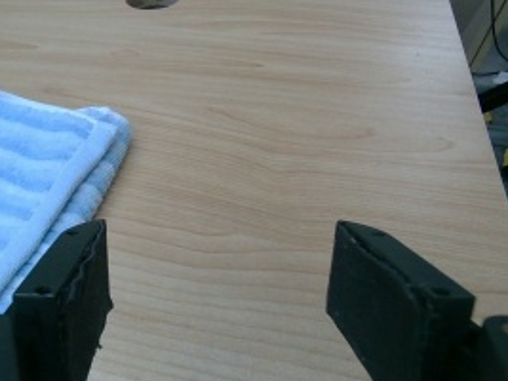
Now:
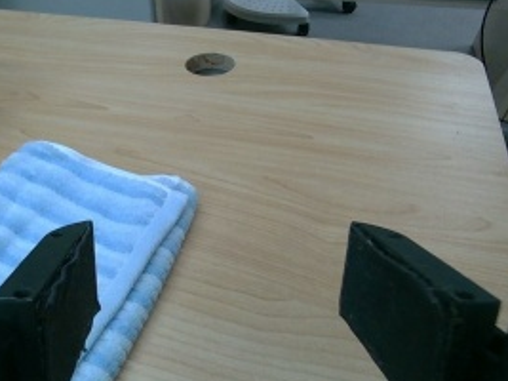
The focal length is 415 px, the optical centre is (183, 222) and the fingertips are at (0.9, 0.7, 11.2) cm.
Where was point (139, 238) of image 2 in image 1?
[59, 174]
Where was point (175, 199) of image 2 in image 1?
[103, 130]
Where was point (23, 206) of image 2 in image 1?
out of view
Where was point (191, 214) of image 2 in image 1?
[122, 148]
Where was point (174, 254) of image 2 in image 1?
[101, 191]
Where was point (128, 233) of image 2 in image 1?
[47, 170]
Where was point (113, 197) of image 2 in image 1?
[33, 133]
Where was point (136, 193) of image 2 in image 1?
[57, 127]
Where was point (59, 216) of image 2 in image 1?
out of view
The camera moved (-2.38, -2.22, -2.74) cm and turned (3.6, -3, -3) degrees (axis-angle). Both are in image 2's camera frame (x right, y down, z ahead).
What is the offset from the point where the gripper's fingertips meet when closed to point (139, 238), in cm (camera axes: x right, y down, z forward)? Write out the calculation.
Match in image 1: (59, 174)
Lens distortion: small
Without the rotation = (59, 174) rotated by (-3.6, 3, 3) degrees = (85, 195)
Shift in x = 85 - 139 = -54 px
Pixels from centre = 85 - 183 = -98 px
Depth = (focal length · move right - pixels from centre · move ahead) / shift = (415 · (-2.38) - (-98) · (-2.74)) / (-54) = (-987.7 - 268.52) / (-54) = -1256.22 / (-54) = 23.3 cm
Right of the camera = (x - centre x) · depth / focal length = (139 - 183) · 23.3 / 415 = -2.5 cm
Down from the camera = (y - centre y) · depth / focal length = (238 - 222) · 23.3 / 415 = 0.9 cm
Offset = (right, down, depth) - fingertips = (-2.5, 0.9, 23.3) - (0.9, 0.7, 11.2) = (-3.4, 0.2, 12.1) cm
Would the fingertips close on that exact spot? no
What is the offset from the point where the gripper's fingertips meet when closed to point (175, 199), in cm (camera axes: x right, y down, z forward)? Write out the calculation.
Match in image 1: (103, 130)
Lens distortion: small
Without the rotation = (103, 130) rotated by (-3.6, 3, 3) degrees = (130, 154)
Shift in x = 130 - 175 = -45 px
Pixels from centre = 130 - 183 = -53 px
Depth = (focal length · move right - pixels from centre · move ahead) / shift = (415 · (-2.38) - (-53) · (-2.74)) / (-45) = (-987.7 - 145.22) / (-45) = -1132.92 / (-45) = 25.2 cm
Right of the camera = (x - centre x) · depth / focal length = (175 - 183) · 25.2 / 415 = -0.5 cm
Down from the camera = (y - centre y) · depth / focal length = (199 - 222) · 25.2 / 415 = -1.4 cm
Offset = (right, down, depth) - fingertips = (-0.5, -1.4, 25.2) - (0.9, 0.7, 11.2) = (-1.4, -2.1, 14.0) cm
Would the fingertips close on that exact spot? no
